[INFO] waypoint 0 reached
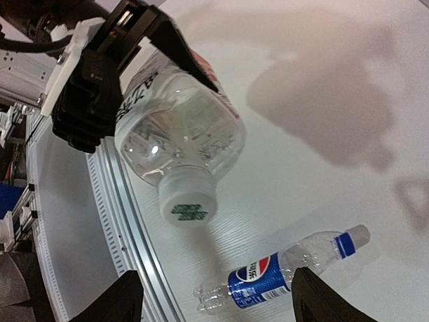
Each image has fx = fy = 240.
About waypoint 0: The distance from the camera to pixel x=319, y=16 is 36.0 centimeters.
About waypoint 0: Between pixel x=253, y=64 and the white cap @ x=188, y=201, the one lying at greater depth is pixel x=253, y=64.
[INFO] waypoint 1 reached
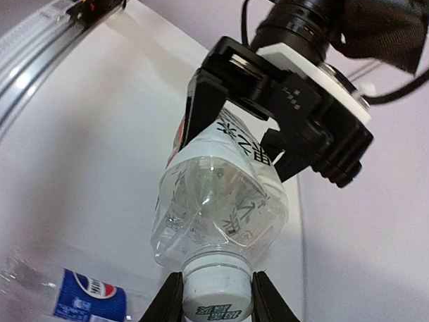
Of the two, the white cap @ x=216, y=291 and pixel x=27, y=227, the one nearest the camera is the white cap @ x=216, y=291.
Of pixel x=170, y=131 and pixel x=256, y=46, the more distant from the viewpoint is pixel x=170, y=131.
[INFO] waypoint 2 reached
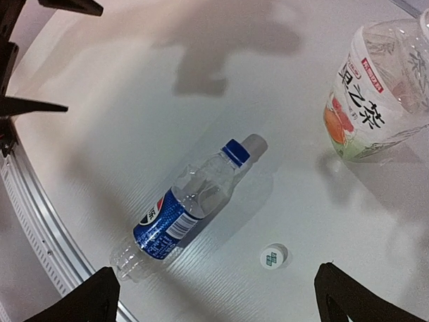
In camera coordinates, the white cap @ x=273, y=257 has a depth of 27.4 centimeters.
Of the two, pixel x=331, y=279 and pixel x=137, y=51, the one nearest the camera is pixel x=331, y=279.
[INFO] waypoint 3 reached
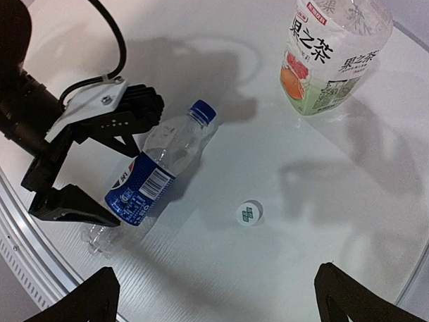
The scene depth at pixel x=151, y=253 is 30.0 centimeters.
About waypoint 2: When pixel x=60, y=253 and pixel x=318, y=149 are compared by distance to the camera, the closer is pixel x=318, y=149.
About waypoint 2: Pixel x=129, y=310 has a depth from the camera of 32.4 centimeters.
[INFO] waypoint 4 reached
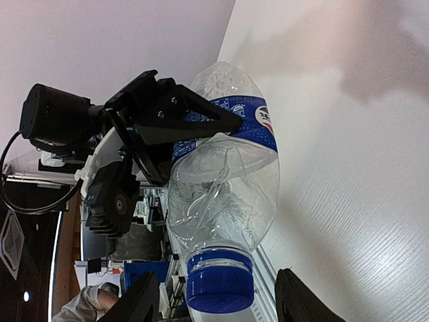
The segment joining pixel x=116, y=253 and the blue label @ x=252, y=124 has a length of 254.8 centimeters.
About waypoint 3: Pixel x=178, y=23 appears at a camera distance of 37.5 centimeters.
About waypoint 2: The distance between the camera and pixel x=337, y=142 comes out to 26.1 centimeters.
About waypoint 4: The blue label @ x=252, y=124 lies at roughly 17.4 centimeters from the camera.
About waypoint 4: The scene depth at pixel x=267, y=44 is 46.0 centimeters.
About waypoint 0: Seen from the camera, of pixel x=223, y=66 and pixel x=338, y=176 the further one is pixel x=223, y=66.
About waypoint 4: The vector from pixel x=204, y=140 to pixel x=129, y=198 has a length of 7.3 centimeters.
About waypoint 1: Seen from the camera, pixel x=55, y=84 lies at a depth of 32.1 centimeters.
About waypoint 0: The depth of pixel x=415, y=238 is 23.9 centimeters.
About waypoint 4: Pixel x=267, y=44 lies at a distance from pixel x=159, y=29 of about 35.4 centimeters.
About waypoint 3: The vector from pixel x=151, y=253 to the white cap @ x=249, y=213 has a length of 14.1 centimeters.
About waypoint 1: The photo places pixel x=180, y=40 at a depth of 61.5 centimeters.
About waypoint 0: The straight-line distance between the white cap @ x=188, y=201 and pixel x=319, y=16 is 42.9 centimeters.
